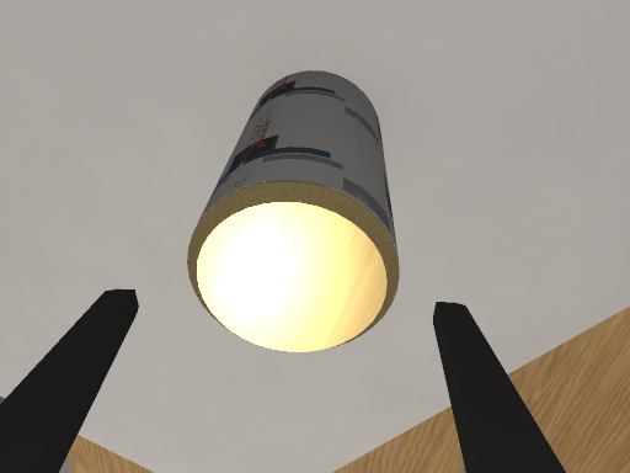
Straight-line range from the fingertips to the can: 2.6 cm.
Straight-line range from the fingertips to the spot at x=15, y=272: 26.8 cm.
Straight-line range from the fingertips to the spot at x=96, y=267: 22.8 cm.
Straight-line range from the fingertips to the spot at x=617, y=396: 33.0 cm.
